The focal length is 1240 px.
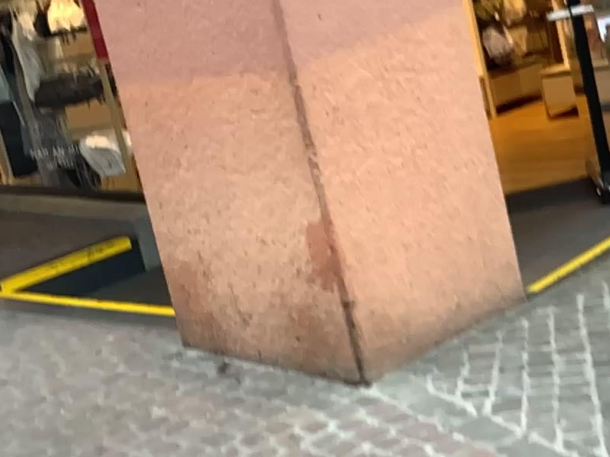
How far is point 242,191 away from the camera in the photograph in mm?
4206

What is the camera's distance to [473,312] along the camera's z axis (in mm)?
4488

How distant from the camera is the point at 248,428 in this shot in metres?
3.91

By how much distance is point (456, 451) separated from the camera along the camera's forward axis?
135 inches

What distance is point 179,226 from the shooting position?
15.0 ft

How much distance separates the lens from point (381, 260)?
4138 millimetres

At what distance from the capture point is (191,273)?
458 cm
